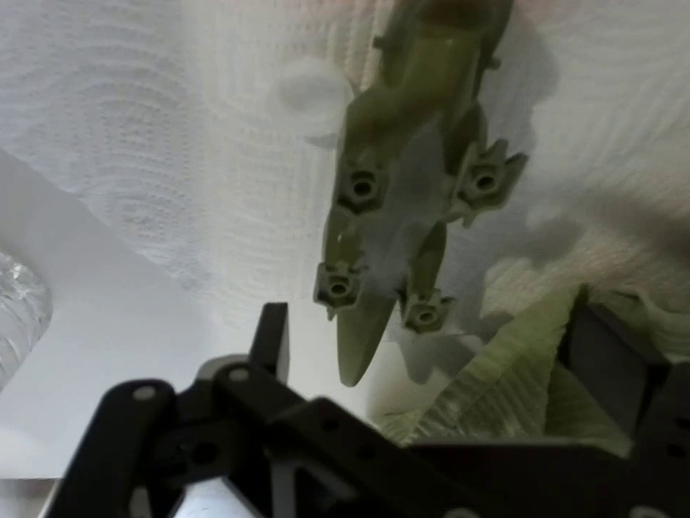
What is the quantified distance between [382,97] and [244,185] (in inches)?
3.32

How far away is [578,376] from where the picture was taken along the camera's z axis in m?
0.159

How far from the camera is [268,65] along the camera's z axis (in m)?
0.178

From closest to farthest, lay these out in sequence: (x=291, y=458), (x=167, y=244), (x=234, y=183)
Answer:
(x=291, y=458)
(x=234, y=183)
(x=167, y=244)

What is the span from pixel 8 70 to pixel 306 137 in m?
0.108

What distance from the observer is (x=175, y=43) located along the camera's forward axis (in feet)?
0.577

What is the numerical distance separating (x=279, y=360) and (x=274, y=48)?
0.104m

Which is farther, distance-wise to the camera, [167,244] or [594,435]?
[167,244]

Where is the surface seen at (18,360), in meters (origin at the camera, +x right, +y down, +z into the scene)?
(-0.159, 0.050, 0.253)

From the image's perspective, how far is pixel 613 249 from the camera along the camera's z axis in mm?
215

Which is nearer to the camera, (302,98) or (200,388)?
(200,388)

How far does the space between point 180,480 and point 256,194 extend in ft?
0.419

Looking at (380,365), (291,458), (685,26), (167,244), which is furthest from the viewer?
(380,365)

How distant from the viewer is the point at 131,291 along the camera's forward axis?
0.266 m

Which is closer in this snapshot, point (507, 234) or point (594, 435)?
point (594, 435)

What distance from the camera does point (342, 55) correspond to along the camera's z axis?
0.173 m

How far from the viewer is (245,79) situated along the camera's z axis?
0.598ft

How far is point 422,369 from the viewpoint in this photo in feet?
0.920

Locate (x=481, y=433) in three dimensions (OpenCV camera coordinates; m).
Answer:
(0.051, 0.065, 0.197)

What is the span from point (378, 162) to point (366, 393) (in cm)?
18.4

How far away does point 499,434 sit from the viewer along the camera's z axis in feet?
0.632

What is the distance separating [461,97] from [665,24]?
0.070 m

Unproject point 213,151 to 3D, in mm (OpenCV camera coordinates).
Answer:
(-51, -42, 204)
